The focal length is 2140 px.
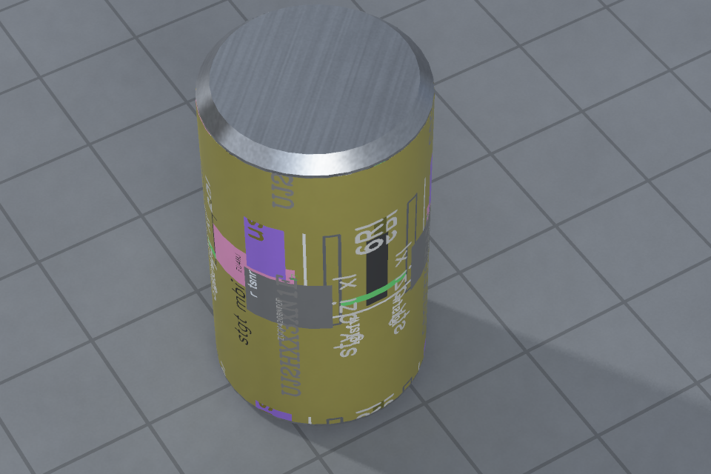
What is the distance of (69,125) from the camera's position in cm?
74.6

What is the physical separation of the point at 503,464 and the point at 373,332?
62 millimetres

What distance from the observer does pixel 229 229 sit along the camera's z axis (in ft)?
1.98

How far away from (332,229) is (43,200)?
0.551ft

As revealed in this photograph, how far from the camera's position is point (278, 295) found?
612mm

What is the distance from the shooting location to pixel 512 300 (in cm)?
69.4

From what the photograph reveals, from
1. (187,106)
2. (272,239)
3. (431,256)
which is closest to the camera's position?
(272,239)

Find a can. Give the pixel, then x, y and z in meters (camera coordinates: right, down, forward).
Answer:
(318, 209), at (-0.010, -0.007, 0.581)

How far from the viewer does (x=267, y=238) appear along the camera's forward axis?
594 millimetres

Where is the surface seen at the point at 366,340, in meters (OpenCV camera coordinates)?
(0.003, 0.030, 0.630)

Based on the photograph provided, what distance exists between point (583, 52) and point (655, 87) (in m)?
0.03

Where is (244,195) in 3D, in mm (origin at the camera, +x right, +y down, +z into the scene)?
(-30, -11, 586)

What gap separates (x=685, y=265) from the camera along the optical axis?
0.70 m

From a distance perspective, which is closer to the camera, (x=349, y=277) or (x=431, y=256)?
(x=349, y=277)

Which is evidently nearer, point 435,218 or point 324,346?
point 324,346

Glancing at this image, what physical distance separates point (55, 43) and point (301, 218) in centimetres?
22.0

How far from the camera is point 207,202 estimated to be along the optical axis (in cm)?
61.3

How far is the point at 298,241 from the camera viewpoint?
59.1 centimetres
